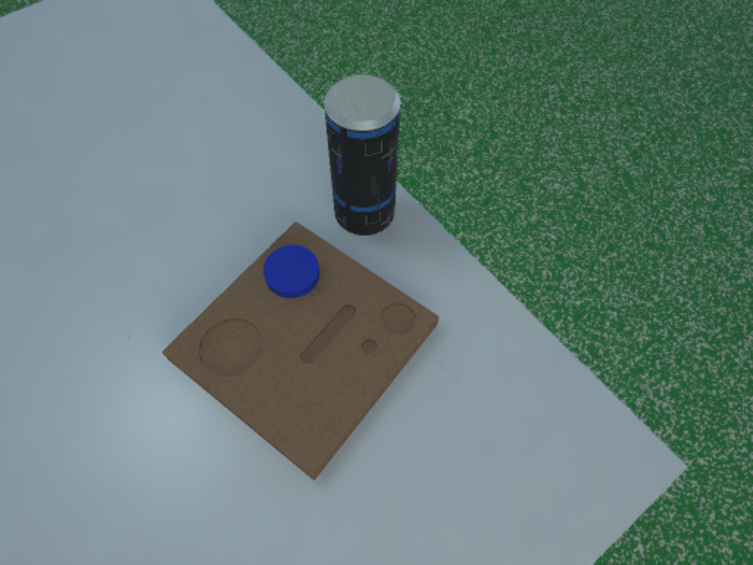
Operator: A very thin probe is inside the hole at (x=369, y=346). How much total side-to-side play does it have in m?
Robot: 0.011
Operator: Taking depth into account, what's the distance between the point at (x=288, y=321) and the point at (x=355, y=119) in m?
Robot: 0.159
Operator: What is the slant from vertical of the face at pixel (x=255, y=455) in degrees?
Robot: 90
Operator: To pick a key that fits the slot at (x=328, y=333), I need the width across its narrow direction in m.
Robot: 0.011
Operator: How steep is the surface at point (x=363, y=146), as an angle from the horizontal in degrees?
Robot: 90
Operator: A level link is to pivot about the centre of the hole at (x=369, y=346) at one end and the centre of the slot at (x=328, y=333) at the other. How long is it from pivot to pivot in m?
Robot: 0.033
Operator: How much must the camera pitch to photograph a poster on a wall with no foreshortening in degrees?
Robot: 60
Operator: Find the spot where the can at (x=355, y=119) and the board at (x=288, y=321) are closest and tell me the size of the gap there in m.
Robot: 0.024
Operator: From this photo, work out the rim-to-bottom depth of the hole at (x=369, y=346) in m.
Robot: 0.004
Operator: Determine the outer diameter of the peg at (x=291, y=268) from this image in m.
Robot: 0.044
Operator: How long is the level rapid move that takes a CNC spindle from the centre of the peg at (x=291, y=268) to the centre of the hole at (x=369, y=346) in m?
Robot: 0.088
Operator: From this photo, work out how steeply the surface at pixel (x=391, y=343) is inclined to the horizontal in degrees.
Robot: 0
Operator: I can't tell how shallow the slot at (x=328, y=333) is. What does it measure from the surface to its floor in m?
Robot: 0.004
